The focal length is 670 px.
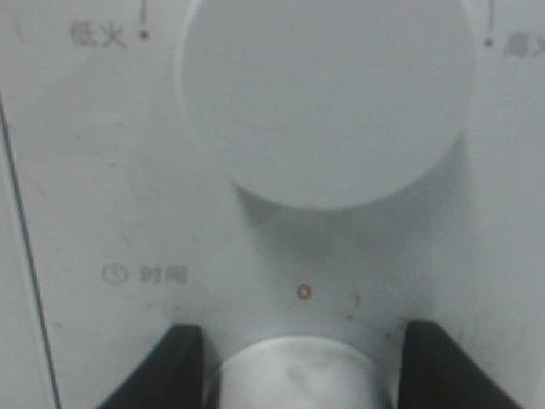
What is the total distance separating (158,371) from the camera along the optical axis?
0.10 m

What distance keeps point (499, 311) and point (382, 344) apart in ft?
0.07

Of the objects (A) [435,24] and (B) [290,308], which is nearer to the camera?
(A) [435,24]

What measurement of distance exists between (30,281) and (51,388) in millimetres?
25

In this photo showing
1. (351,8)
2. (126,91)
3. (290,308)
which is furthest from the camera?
(290,308)

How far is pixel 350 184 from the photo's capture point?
0.287ft

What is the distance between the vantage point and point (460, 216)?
110 mm

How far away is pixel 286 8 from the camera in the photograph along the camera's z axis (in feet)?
0.25

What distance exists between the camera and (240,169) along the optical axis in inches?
3.42

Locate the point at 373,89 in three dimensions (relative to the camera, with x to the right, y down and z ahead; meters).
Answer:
(0.012, -0.014, 0.081)

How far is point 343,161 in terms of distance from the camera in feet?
0.28

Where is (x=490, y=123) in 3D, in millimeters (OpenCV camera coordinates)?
(33, -12, 101)

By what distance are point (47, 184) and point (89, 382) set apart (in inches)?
1.68

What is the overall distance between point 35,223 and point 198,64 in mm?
48

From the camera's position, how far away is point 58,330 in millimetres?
123

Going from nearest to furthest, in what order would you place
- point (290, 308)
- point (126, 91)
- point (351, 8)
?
point (351, 8) → point (126, 91) → point (290, 308)

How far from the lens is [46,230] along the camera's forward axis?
0.11 m

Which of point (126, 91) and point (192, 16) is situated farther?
point (126, 91)

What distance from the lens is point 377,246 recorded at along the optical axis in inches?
4.44

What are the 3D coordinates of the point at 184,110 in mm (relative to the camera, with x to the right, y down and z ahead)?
(-11, -12, 83)

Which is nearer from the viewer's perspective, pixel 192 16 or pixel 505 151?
pixel 192 16

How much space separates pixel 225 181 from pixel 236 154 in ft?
0.07

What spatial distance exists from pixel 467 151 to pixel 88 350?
0.249 feet
